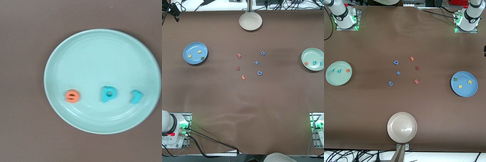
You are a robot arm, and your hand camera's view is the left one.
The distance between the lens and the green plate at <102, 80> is 16.6 inches.
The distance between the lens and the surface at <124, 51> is 15.4 inches.
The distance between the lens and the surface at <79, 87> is 17.1 inches.
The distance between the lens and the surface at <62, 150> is 20.1 inches.
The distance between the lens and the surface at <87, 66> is 16.3 inches.
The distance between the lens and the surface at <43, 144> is 20.1 inches.
